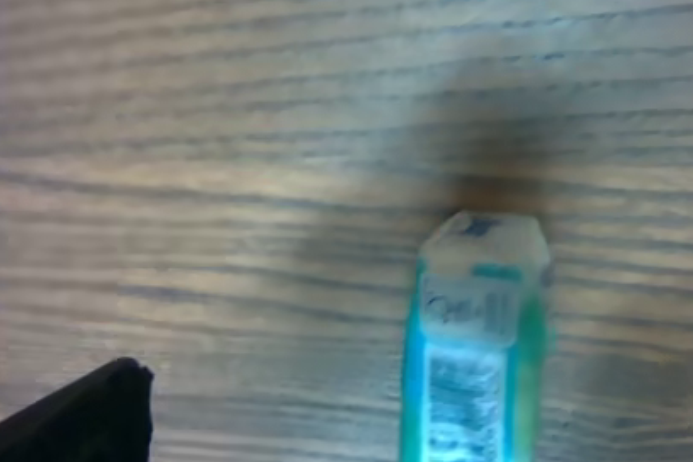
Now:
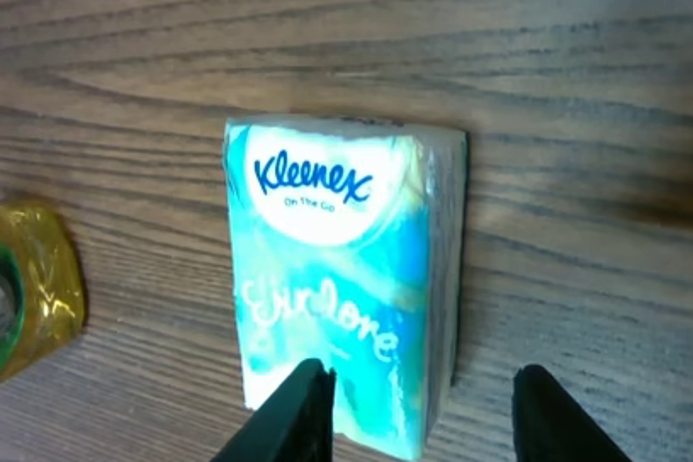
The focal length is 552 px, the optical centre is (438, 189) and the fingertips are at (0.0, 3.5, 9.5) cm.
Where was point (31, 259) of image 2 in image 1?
out of view
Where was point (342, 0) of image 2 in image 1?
[312, 96]
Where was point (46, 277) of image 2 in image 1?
out of view
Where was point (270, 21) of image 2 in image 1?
[238, 111]
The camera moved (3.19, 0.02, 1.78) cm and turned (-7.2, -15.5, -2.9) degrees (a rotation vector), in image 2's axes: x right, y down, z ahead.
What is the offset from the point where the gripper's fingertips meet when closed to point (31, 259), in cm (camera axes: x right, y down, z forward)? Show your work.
Same point in image 1: out of view, so can't triangulate
Depth by eye: about 18.2 cm
Right of the camera: about -13.6 cm
Down from the camera: about 2.3 cm
Offset = (right, down, depth) - fingertips = (-13.6, 2.3, 18.2) - (0.0, 3.5, 9.5) = (-13.6, -1.2, 8.7) cm
Between the fingers? no
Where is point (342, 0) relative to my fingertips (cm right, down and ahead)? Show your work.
Same point in image 1: (312, 96)
Lens distortion: small
Without the rotation = (312, 96) rotated by (7.2, 15.5, 2.9) degrees = (469, 23)
Parallax in x = 469 - 342 = 127 px
Pixels from centre = 469 - 438 = 31 px
Depth = (focal length * move right - pixels from centre * move ahead) / parallax = (552 * 3.19 - 31 * 1.78) / 127 = (1760.88 - 55.18) / 127 = 1705.7 / 127 = 13.4 cm
Right of the camera = (x - centre x) * depth / focal length = (342 - 438) * 13.4 / 552 = -2.3 cm
Down from the camera = (y - centre y) * depth / focal length = (0 - 189) * 13.4 / 552 = -4.6 cm
Offset = (right, down, depth) - fingertips = (-2.3, -4.6, 13.4) - (0.0, 3.5, 9.5) = (-2.3, -8.1, 3.9) cm
Between the fingers? no
